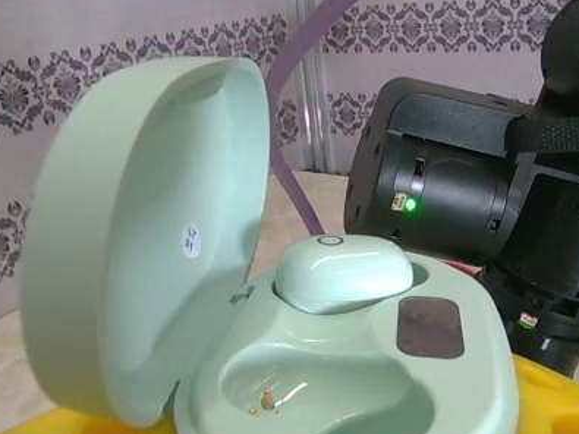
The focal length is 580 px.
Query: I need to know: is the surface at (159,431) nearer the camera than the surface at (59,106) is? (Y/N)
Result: Y
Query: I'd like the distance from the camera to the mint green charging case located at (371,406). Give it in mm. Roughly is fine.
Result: 67 mm
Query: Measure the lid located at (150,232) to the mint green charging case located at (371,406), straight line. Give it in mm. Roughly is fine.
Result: 34 mm
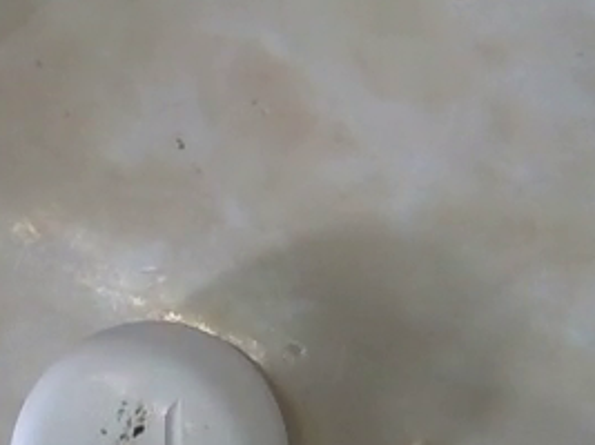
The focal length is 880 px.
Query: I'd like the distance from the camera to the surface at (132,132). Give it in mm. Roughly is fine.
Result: 182 mm
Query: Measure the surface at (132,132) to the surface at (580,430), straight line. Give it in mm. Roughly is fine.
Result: 105 mm
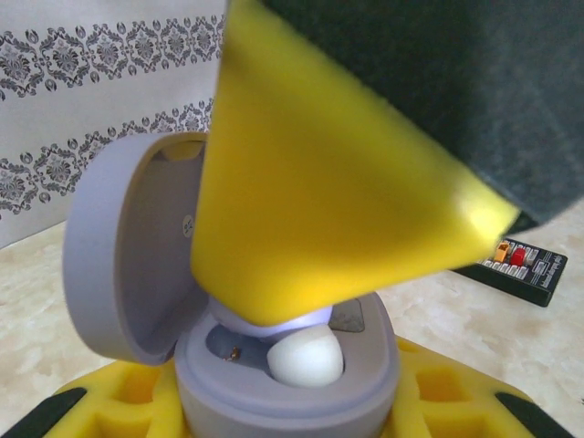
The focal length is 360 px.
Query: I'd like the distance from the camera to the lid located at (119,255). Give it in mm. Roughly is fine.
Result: 46 mm
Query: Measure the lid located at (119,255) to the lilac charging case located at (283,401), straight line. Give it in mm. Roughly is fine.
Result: 29 mm
